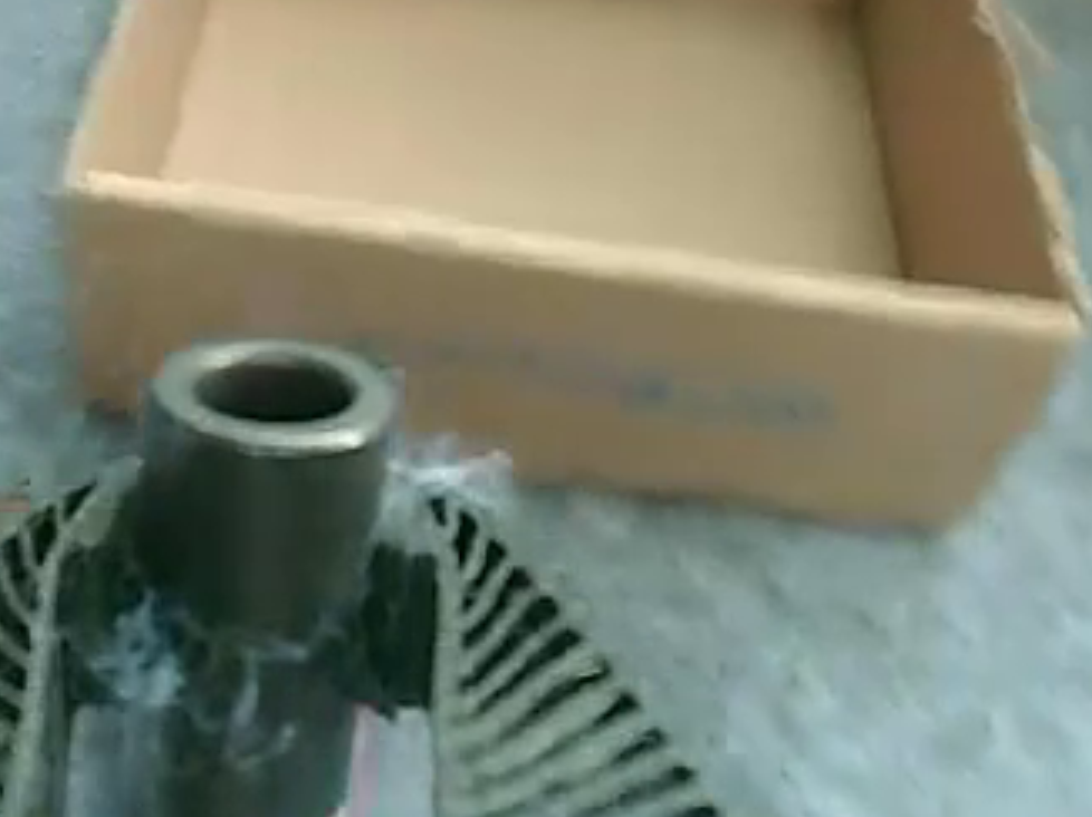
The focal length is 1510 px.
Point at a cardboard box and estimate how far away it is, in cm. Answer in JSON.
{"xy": [571, 82], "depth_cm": 33.2}
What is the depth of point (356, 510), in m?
0.109
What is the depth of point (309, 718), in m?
0.113
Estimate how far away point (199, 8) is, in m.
0.329
